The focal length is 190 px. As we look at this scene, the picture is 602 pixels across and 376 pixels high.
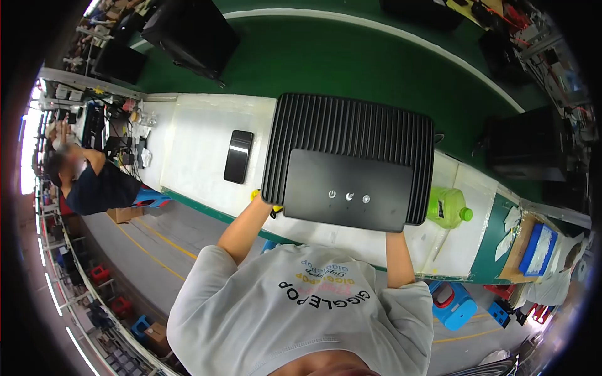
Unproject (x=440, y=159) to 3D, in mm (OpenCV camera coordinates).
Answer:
(417, -95, 506)

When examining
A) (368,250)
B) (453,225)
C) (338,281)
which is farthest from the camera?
(368,250)

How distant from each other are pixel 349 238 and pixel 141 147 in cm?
98.9

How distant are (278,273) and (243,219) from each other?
0.126m

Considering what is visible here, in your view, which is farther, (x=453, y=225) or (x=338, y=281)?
(x=453, y=225)

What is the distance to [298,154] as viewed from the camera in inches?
7.88

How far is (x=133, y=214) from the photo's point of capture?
165.1cm

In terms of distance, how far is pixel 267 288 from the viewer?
0.830 ft

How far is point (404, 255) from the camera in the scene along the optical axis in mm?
334

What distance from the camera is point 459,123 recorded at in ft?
1.878

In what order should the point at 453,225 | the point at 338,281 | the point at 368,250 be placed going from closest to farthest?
the point at 338,281 → the point at 453,225 → the point at 368,250

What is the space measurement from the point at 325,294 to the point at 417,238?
1.444 feet

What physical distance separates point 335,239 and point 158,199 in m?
1.751

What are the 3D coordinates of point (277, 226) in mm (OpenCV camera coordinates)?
(-102, 118, 591)

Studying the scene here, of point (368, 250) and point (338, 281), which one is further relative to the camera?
point (368, 250)

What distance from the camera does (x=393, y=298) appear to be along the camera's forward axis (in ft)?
0.985

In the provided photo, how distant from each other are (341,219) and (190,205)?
2.141 feet

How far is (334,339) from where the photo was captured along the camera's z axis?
164 millimetres

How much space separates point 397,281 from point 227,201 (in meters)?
0.537

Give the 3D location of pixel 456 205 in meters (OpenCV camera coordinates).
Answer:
(0.373, 0.041, 0.386)

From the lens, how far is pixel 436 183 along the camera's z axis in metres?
0.503

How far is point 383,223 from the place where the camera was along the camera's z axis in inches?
7.68
